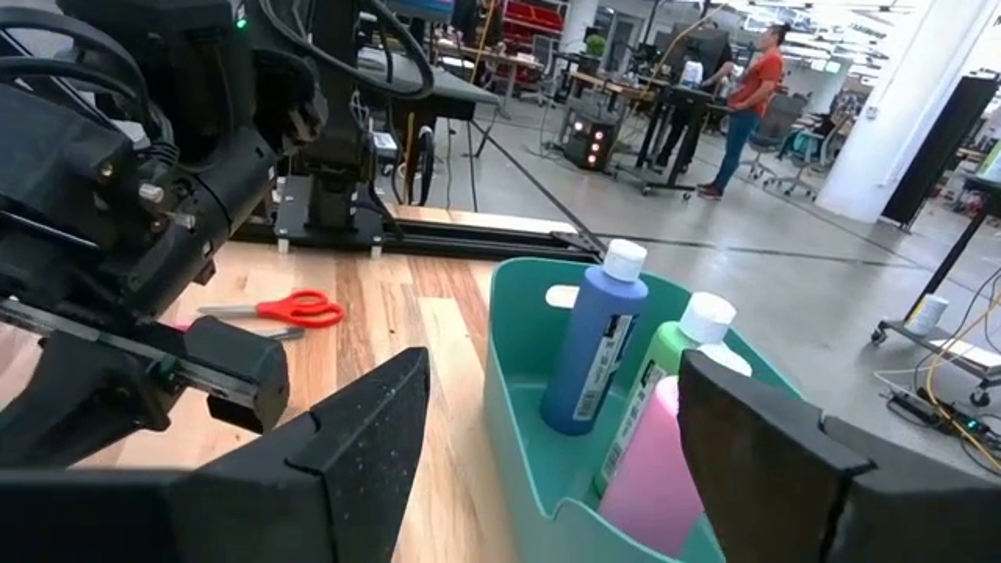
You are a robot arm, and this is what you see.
- For my lab report, what is the width of the blue bottle near (x=613, y=290)? Measure in m. A rough figure will do.
- 0.05 m
- Can u tell how long the blue bottle near (x=613, y=290) is
Measure in m. A rough figure will do.
- 0.17 m
- Need depth of the teal basket near (x=548, y=460) from the camera. Measure in m. A rough figure will do.
- 0.39 m
